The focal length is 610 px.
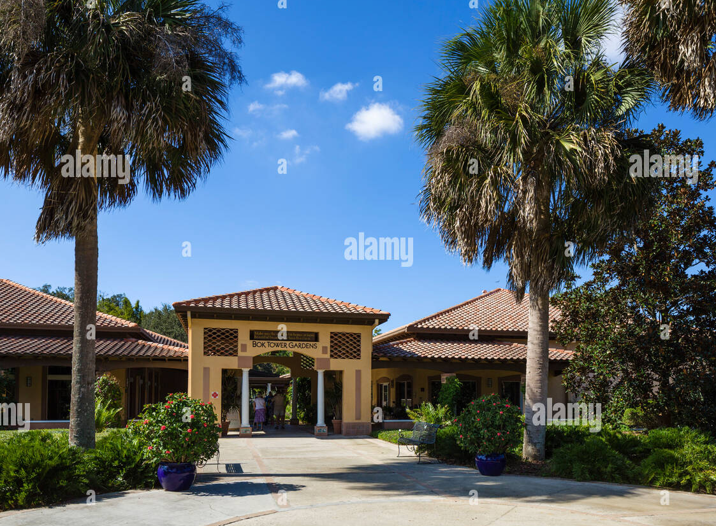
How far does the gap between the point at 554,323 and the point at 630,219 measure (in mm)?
6330

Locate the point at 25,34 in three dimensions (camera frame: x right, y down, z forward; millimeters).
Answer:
(-5166, -3558, 9822)

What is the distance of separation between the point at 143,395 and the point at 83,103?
68.7 ft

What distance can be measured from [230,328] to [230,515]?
1353cm

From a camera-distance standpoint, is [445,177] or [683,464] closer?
[683,464]

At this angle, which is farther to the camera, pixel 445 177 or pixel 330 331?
pixel 330 331

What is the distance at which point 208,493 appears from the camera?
1001 cm

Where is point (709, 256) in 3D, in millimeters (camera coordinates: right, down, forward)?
(9125, -157, 15637)

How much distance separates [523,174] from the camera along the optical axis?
41.8 feet

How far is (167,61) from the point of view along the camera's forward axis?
10.5 m

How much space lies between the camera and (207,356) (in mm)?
21187

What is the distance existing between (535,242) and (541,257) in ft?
1.12

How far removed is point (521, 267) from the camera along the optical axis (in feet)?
42.9

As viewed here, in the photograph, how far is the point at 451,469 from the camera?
42.6 ft

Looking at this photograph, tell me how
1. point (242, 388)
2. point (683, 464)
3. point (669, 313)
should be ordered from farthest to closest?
point (242, 388) > point (669, 313) > point (683, 464)

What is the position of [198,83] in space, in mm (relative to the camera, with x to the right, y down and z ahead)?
(-2965, -3355, 11649)

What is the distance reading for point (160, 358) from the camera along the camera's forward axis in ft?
79.7

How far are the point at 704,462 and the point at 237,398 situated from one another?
17.5m

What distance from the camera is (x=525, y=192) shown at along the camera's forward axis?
1263 centimetres

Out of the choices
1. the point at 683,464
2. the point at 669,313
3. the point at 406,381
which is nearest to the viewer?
the point at 683,464

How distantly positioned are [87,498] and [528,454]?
8.71 m

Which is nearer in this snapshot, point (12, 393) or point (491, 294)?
point (12, 393)

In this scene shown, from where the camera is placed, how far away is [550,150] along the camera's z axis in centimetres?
1226
